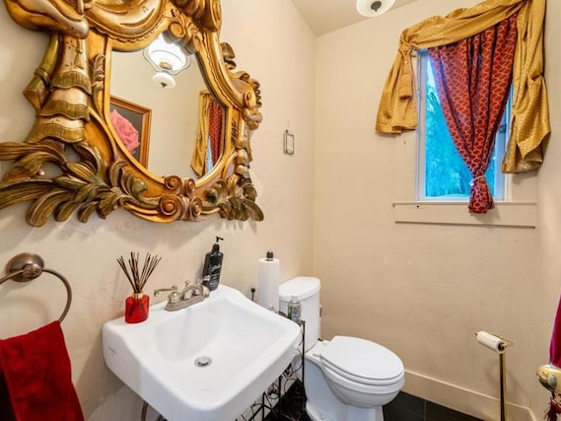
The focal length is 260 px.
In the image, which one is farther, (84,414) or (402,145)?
(402,145)

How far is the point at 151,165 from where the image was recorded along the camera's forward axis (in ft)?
3.06

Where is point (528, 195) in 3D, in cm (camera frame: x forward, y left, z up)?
(151, -137, 8)

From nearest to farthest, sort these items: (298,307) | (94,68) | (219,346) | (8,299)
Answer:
(8,299) < (94,68) < (219,346) < (298,307)

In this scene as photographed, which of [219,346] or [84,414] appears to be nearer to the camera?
[84,414]

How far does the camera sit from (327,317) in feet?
6.72

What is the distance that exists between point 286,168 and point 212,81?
2.40 feet

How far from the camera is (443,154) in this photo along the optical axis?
1765 mm

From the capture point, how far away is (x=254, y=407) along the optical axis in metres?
1.38

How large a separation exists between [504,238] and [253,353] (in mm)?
1563

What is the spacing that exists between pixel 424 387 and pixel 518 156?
1506mm

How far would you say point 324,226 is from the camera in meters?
2.07

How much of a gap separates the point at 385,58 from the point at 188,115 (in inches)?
59.4

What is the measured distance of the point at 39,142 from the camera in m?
0.63

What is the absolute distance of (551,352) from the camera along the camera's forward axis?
3.51ft

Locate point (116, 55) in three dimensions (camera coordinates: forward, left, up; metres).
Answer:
(0.82, 0.52, 0.49)

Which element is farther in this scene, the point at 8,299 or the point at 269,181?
the point at 269,181

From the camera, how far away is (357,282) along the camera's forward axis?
195 centimetres

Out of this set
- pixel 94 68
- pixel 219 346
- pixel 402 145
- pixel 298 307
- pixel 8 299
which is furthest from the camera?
pixel 402 145

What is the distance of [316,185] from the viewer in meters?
2.11

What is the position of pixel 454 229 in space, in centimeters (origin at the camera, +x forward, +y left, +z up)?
(168, -108, -12)

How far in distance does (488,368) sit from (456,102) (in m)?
1.60

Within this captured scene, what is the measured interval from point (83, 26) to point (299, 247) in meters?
1.57
